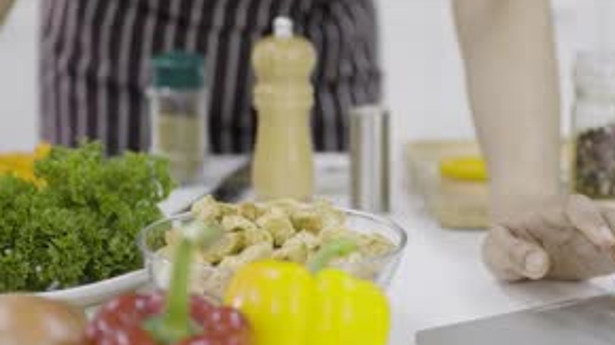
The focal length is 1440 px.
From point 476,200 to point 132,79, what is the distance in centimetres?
64

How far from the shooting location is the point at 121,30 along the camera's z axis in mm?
1798

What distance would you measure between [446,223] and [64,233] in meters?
0.42

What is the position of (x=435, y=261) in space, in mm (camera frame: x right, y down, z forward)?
(105, 73, 1179)

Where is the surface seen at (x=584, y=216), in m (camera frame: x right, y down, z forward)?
(0.20, 0.03, 1.02)

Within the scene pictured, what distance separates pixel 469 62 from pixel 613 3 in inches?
51.8

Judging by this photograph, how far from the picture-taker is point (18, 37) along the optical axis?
2644 mm

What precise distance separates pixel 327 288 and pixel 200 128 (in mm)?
669

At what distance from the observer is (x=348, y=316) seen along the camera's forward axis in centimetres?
80

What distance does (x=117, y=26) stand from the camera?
180cm

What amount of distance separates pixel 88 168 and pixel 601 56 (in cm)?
55

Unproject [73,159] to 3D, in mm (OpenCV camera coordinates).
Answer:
(-170, -9, 1052)

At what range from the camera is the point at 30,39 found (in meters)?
2.65

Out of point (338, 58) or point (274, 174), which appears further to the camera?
point (338, 58)

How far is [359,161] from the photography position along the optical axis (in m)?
1.35

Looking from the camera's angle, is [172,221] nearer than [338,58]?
Yes

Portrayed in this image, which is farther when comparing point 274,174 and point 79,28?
point 79,28

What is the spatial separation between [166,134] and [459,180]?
0.30 m

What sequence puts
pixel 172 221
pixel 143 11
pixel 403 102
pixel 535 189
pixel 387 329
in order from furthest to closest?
pixel 403 102, pixel 143 11, pixel 535 189, pixel 172 221, pixel 387 329

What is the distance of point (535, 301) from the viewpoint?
41.5 inches

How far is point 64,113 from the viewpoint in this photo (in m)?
1.88

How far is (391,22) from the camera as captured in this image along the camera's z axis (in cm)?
265

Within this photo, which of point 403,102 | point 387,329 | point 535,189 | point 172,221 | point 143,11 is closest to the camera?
point 387,329
